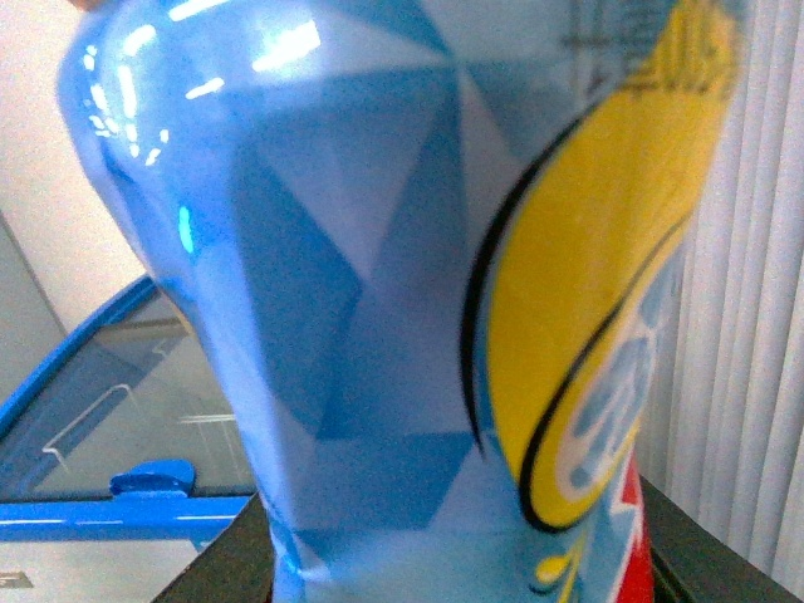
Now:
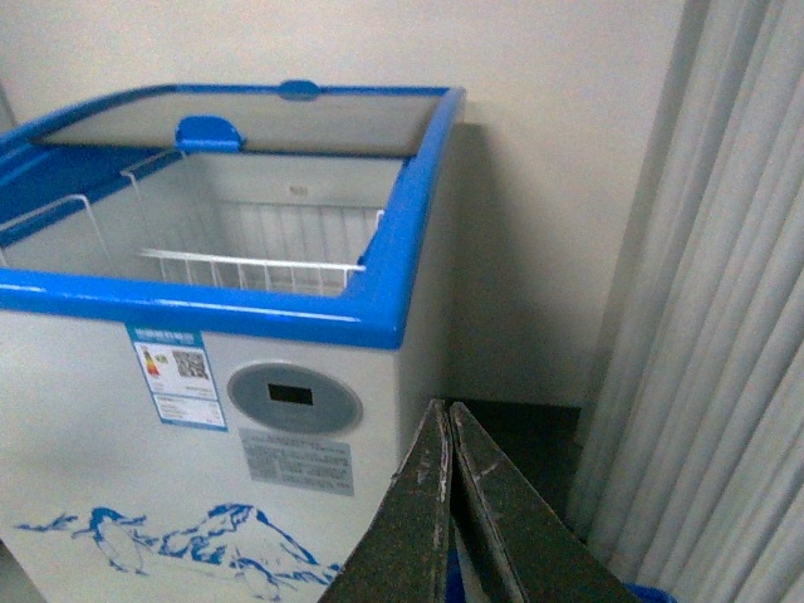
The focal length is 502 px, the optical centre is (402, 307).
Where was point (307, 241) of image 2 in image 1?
hidden
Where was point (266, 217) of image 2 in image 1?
hidden
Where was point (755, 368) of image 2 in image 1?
[770, 475]
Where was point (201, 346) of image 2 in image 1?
hidden
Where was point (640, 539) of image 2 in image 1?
out of view
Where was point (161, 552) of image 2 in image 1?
out of view
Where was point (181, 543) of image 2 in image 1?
out of view
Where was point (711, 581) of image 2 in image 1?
out of view
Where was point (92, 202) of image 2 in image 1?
[133, 389]
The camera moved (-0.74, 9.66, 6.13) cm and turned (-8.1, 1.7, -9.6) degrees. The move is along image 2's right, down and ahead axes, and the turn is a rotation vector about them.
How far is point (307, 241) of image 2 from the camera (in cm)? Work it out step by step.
Match in image 1: hidden, so can't triangulate
Depth ≈ 100.8 cm
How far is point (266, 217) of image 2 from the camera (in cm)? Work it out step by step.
Match in image 1: hidden, so can't triangulate
Depth ≈ 99.5 cm
